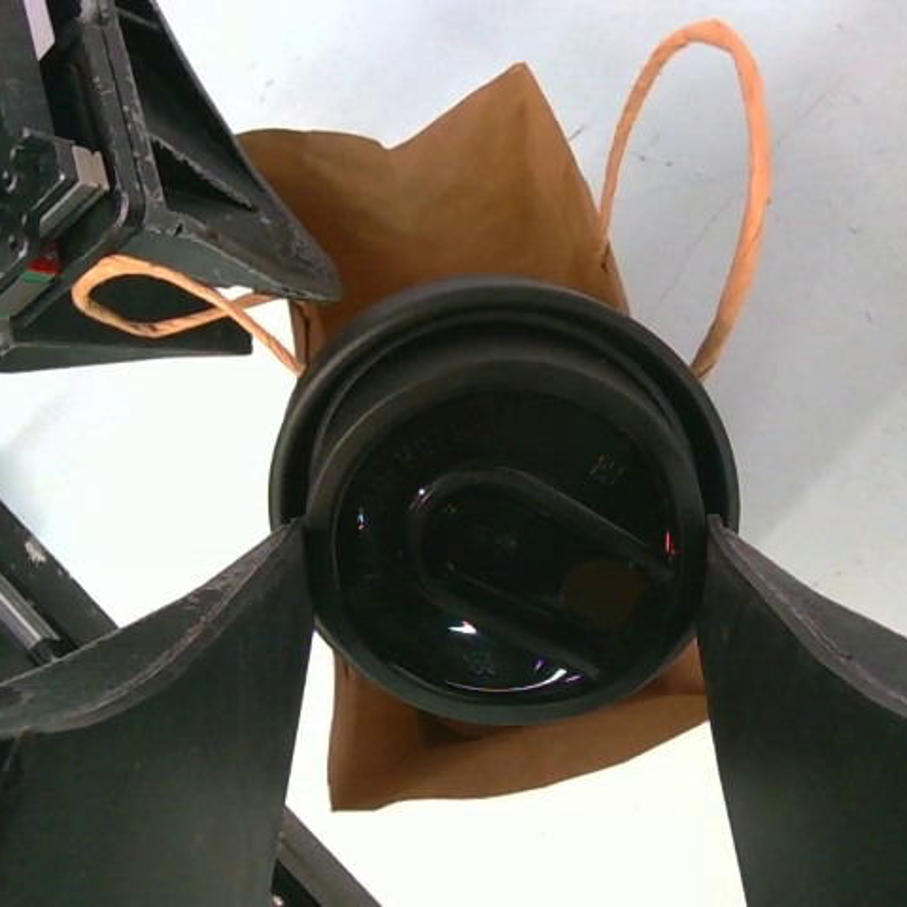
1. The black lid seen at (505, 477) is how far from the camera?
136 millimetres
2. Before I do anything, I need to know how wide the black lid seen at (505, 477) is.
77 millimetres
